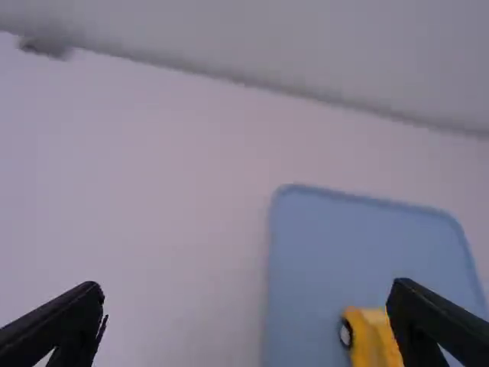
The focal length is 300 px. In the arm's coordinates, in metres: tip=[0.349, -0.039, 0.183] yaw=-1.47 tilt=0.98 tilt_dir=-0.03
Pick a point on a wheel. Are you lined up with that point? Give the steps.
Wheel: pixel (346, 333)
Where the gripper would land if lowered vertically: (204, 335)
Offset right in the picture ≈ 0.139 m
Offset up in the picture ≈ 0.002 m
Picture right, in the arm's axes = (cos(yaw), sin(yaw)) = (cos(-1.47), sin(-1.47)) = (0.101, -0.995)
Picture up, in the arm's axes = (-sin(yaw), cos(yaw)) = (0.995, 0.101)
Move = offset right × picture right + offset up × picture up = 0.139 × (0.101, -0.995) + 0.002 × (0.995, 0.101) = (0.016, -0.138) m
Target = tip + move = (0.349, -0.039) + (0.016, -0.138) = (0.365, -0.177) m
Distance to move = √(0.016² + (-0.138)²) = 0.139 m
Lined up (within 0.02 m)? 0.139 ≥ 0.02, so no
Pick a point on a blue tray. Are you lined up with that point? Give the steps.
Blue tray: pixel (328, 253)
Where the gripper would land if lowered vertically: (204, 335)
Offset right in the picture ≈ 0.139 m
Offset up in the picture ≈ 0.089 m
Picture right, in the arm's axes = (cos(yaw), sin(yaw)) = (cos(-1.47), sin(-1.47)) = (0.101, -0.995)
Picture up, in the arm's axes = (-sin(yaw), cos(yaw)) = (0.995, 0.101)
Move = offset right × picture right + offset up × picture up = 0.139 × (0.101, -0.995) + 0.089 × (0.995, 0.101) = (0.103, -0.129) m
Target = tip + move = (0.349, -0.039) + (0.103, -0.129) = (0.452, -0.168) m
Distance to move = √(0.103² + (-0.129)²) = 0.165 m
Lined up (within 0.02 m)? 0.165 ≥ 0.02, so no
